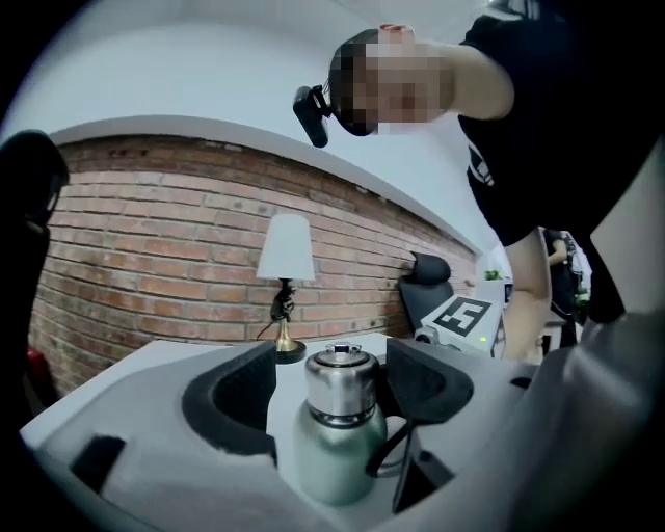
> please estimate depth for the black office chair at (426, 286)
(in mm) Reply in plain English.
Along the camera's viewing axis, the black office chair at (426, 286) is 772 millimeters out.
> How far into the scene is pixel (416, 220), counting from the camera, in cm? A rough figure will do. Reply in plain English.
Pixel (416, 220) appears at a camera distance of 101 centimeters.
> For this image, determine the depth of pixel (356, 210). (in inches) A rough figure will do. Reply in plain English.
Relative to the camera, pixel (356, 210) sits at a depth of 29 inches.
